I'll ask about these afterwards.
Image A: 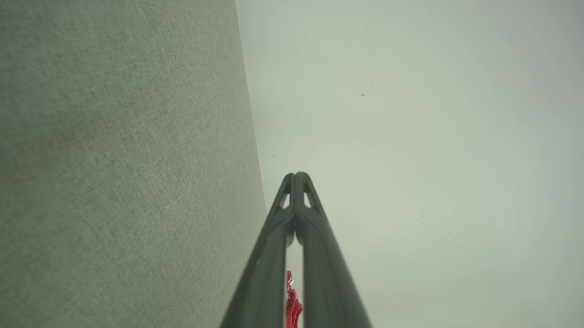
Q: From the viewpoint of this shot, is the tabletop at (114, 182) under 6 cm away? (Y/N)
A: N
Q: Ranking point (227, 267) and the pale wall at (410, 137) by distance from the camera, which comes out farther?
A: The farther one is the pale wall at (410, 137).
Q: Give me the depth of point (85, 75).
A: The camera is 12.6 cm from point (85, 75).
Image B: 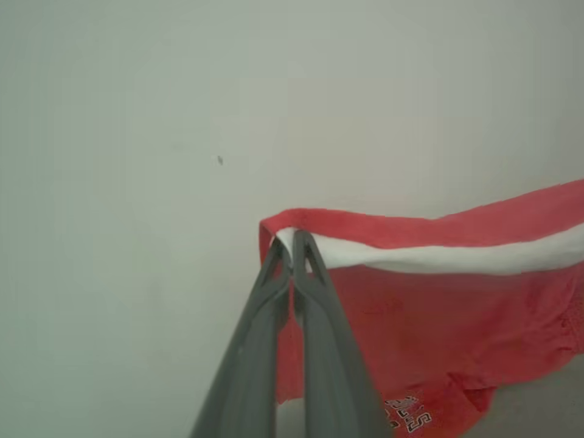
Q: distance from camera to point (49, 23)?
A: Somewhere near 22.6 cm.
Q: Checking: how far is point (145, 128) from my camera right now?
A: About 26.9 cm.
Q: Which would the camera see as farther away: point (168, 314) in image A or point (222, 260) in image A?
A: I'd go with point (222, 260) in image A.
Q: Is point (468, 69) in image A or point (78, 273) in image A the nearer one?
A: Point (78, 273) in image A, by the look of it.
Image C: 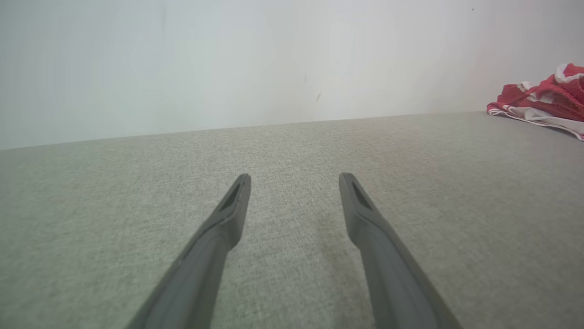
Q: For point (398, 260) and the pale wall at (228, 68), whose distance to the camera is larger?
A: The pale wall at (228, 68) is further away.
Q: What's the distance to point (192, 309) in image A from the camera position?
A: Around 24.0 cm.
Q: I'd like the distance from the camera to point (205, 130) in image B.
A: Looks like 29.1 cm.
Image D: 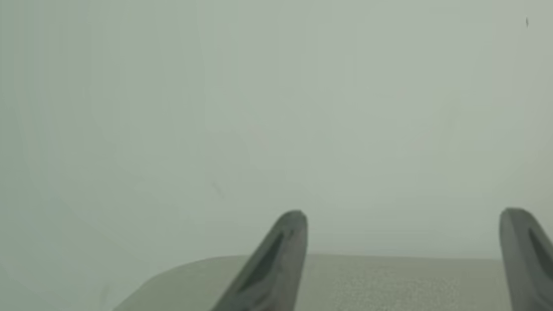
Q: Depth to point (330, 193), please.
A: Around 68.6 cm.
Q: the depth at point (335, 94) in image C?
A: Roughly 49.9 cm.
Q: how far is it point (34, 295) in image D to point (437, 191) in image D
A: Around 66.3 cm, point to point.
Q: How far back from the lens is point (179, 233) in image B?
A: Point (179, 233) in image B sits about 30.0 cm away.
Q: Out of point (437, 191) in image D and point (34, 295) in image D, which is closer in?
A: Point (437, 191) in image D sits closer.
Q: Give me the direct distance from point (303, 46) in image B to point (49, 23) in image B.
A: My estimate is 22.2 cm.
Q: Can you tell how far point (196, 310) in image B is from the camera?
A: Looks like 32.4 cm.
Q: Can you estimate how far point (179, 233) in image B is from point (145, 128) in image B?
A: 10.3 cm or so.
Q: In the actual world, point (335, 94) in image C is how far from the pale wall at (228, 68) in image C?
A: I get 23.5 cm.
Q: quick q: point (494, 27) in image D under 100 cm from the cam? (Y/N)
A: Y
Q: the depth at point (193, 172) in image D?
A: Depth: 73.3 cm.
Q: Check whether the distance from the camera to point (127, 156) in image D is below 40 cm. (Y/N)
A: N
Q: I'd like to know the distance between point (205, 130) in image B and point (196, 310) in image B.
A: I get 19.1 cm.
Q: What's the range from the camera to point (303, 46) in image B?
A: 31.3 cm from the camera.
